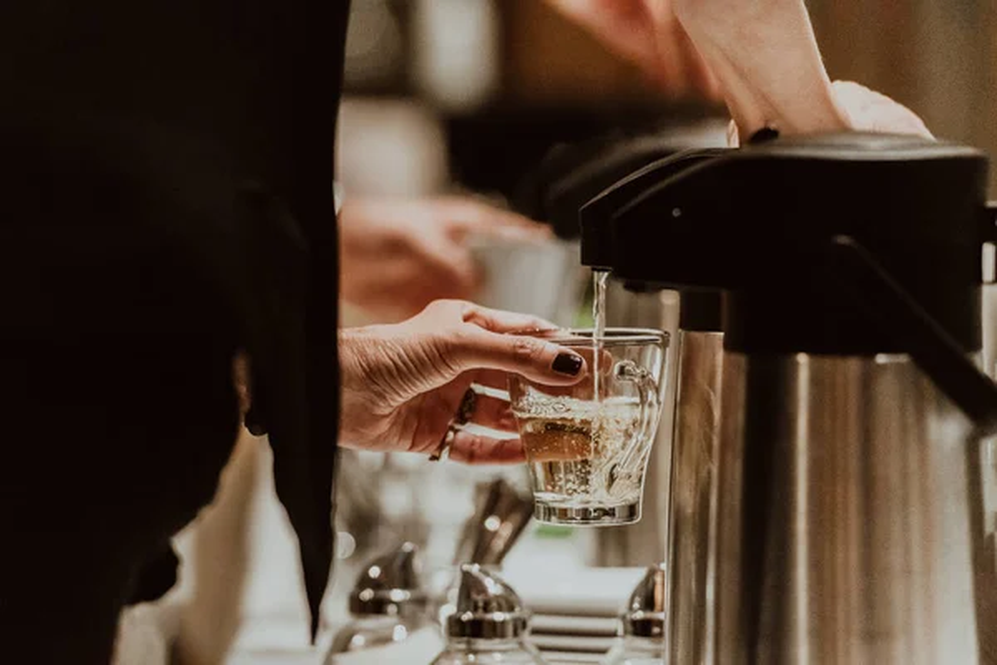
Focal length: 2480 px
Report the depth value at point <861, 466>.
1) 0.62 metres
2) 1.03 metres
2) 1.03 metres
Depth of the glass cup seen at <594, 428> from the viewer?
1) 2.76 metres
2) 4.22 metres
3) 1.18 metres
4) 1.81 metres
3) 1.18 metres
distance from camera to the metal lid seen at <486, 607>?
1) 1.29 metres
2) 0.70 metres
1) 1.29 metres
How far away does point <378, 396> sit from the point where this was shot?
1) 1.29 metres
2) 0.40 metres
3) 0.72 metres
1) 1.29 metres
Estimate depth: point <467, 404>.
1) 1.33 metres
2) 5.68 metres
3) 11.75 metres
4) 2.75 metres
1) 1.33 metres
